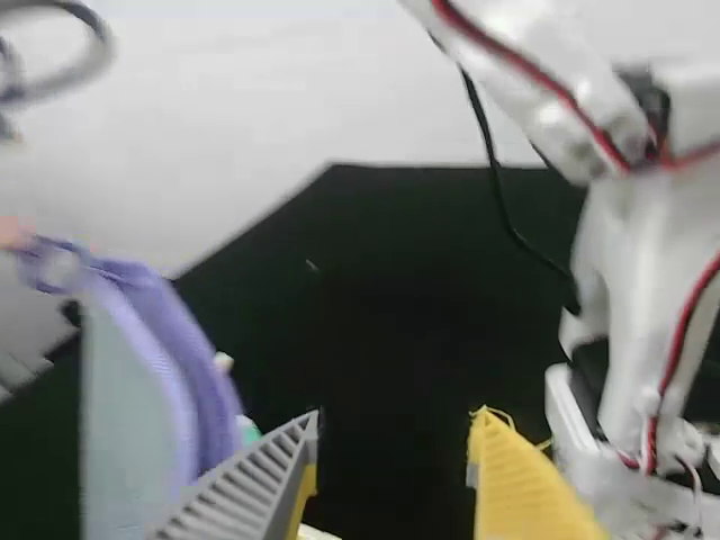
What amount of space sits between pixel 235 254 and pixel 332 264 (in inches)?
5.09

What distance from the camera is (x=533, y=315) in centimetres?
40.1

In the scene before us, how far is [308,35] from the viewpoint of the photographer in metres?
0.870

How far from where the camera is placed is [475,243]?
1.615 ft

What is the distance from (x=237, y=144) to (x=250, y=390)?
0.835 m

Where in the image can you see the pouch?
(141,394)

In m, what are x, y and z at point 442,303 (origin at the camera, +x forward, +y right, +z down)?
(0.436, 0.081, 0.032)

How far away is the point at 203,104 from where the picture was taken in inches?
44.61

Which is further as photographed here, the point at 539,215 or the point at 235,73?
the point at 235,73

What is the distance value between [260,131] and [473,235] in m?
0.694

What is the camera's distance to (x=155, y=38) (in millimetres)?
1101

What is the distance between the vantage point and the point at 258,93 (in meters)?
1.016

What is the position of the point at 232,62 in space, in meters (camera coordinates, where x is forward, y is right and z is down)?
(1.010, -0.226, -0.399)

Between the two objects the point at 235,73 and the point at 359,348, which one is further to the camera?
the point at 235,73

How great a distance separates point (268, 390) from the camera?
1.334 ft

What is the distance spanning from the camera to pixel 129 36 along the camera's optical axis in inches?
45.32

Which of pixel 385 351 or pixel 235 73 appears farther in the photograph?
pixel 235 73

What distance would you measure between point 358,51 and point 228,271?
467 mm
